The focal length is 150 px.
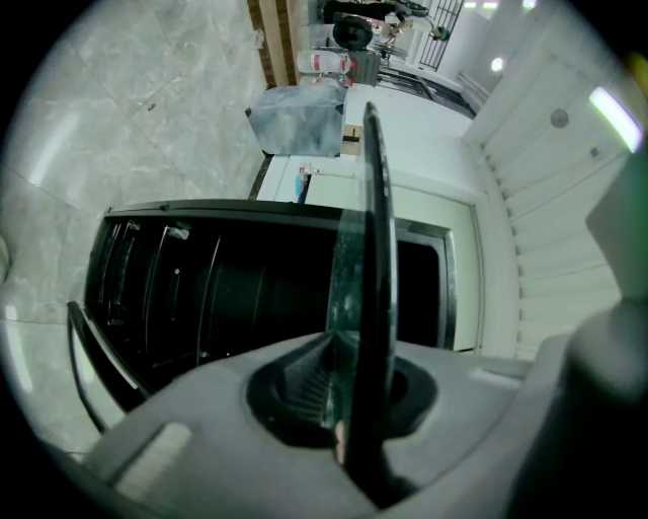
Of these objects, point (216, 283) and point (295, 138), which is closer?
point (216, 283)

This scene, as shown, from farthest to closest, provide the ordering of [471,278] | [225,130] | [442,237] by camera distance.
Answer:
[471,278] > [225,130] > [442,237]

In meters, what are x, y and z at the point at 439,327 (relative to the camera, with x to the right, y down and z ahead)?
(0.150, 0.095, 0.170)

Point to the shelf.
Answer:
[373, 252]

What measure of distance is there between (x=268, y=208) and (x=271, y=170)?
153.7cm

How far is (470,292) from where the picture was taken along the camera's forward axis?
1.36 m

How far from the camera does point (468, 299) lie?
134.7 centimetres

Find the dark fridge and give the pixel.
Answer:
[203,294]

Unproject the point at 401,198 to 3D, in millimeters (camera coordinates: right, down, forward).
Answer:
(832, -692, 1600)

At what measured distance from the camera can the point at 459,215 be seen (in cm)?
157.8

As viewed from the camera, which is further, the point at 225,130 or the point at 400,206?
the point at 400,206

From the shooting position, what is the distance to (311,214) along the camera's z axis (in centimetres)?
20.0

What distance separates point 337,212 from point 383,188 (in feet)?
0.43

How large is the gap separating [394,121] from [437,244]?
2.58 m

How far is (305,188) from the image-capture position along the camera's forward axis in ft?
5.26

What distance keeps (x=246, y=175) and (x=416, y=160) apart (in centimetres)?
187.0

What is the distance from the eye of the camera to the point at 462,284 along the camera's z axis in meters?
1.39

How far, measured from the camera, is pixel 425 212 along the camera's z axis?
61.70 inches

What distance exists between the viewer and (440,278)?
0.613ft
